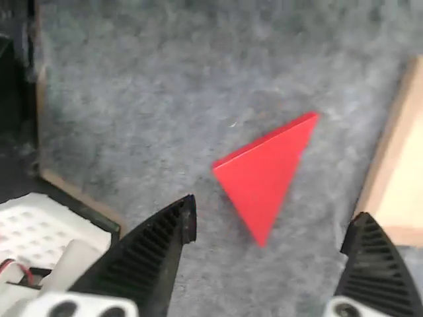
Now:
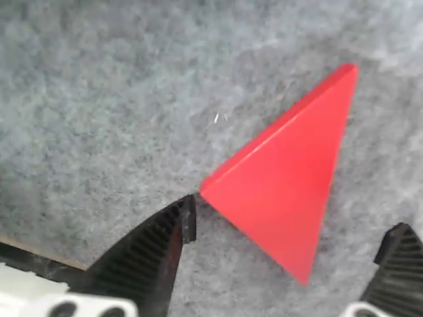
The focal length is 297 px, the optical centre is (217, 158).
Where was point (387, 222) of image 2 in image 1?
[318, 214]
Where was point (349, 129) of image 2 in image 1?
[306, 149]
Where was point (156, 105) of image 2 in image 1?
[199, 108]
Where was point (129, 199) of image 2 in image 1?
[159, 165]
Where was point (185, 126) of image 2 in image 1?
[212, 125]
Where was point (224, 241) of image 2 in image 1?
[215, 209]
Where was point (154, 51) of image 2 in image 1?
[207, 76]
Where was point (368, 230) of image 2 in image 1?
[305, 217]
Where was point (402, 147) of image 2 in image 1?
[333, 167]
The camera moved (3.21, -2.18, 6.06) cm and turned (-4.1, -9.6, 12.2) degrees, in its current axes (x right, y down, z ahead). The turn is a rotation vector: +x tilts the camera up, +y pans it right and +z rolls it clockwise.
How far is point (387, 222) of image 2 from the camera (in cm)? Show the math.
Same point in image 1: (318, 214)
Lens distortion: small
With the camera's turn undone = (318, 214) rotated by (4.1, 9.6, -12.2) degrees = (384, 166)
Shift in y = 166 − 222 = -56 px
Pixels from centre = 166 − 158 = 8 px
Depth = (focal length × move down − pixels from centre × move ahead) / shift = (297 × (-2.18) − 8 × 6.06) / (-56) = (-647.46 − 48.48) / (-56) = -695.94 / (-56) = 12.4 cm
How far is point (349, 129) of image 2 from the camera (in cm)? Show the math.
Same point in image 1: (306, 149)
Lens distortion: small
With the camera's turn undone = (306, 149) rotated by (4.1, 9.6, -12.2) degrees = (357, 101)
Shift in y = 101 − 129 = -28 px
Pixels from centre = 101 − 158 = -57 px
Depth = (focal length × move down − pixels from centre × move ahead) / shift = (297 × (-2.18) − (-57) × 6.06) / (-28) = (-647.46 − (-345.42)) / (-28) = -302.04 / (-28) = 10.8 cm
